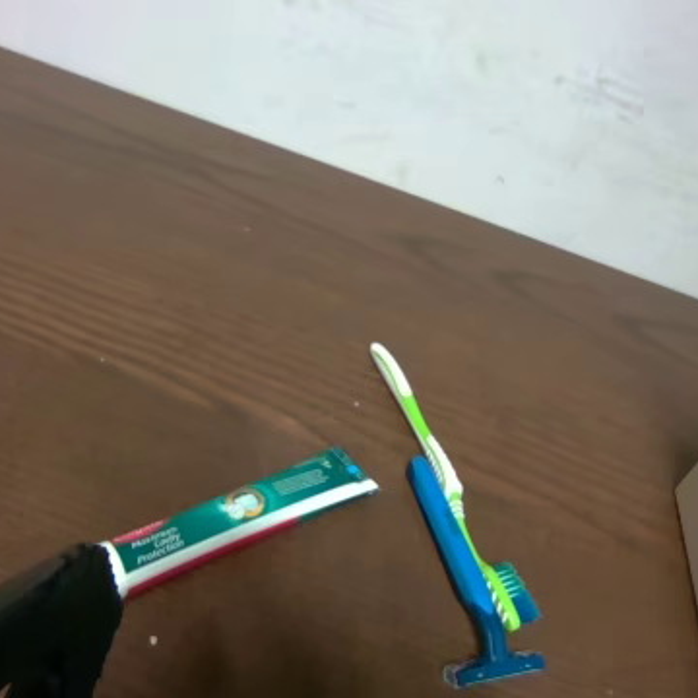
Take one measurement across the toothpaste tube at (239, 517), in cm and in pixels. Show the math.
Physical span ≈ 2.1 cm
Edges: (229, 493), (249, 541)
Span in the image = √((249 − 229)² + (541 − 493)²) = 52 px
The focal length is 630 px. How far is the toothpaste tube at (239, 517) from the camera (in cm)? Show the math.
Depth = focal length × physical span ÷ span in the image = 630 × 2.1 ÷ 52 = 25.4 cm
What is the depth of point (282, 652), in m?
0.237
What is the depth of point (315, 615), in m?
0.252
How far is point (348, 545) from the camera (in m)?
0.282
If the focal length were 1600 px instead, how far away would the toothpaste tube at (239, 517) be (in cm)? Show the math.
Depth = focal length × physical span ÷ span in the image = 1600 × 2.1 ÷ 52 = 64.6 cm
